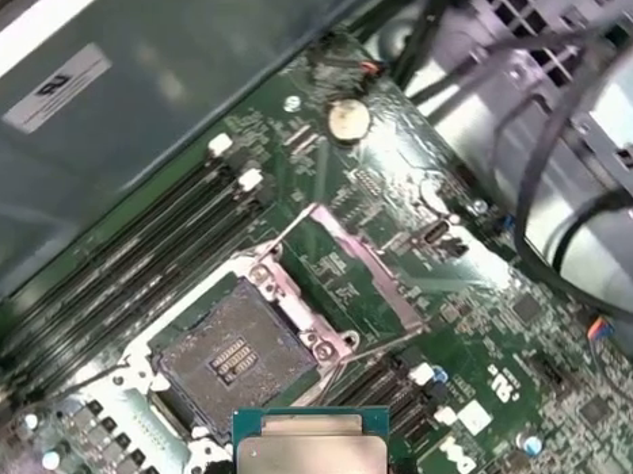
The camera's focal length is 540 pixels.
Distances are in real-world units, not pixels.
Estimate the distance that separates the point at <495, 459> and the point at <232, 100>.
approx. 20.9 centimeters
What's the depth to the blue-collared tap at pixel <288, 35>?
I can't see the blue-collared tap here.
